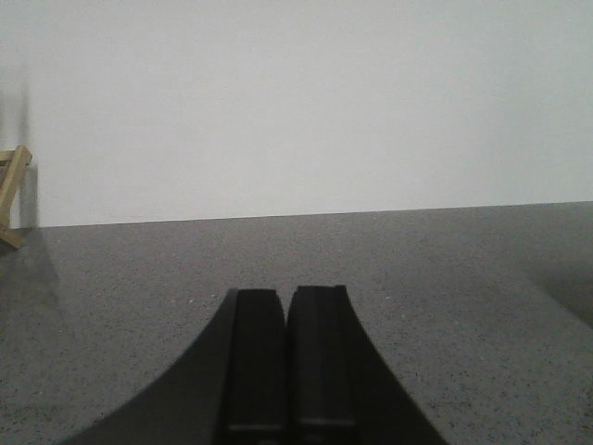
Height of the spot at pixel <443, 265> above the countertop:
0.0 inches
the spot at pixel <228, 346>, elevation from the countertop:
6.1 inches
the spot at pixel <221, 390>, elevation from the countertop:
6.2 inches
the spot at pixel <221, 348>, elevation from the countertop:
6.1 inches
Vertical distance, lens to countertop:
8.1 inches
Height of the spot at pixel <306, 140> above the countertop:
4.4 inches
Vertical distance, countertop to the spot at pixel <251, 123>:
5.5 inches
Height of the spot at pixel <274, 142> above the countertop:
4.4 inches
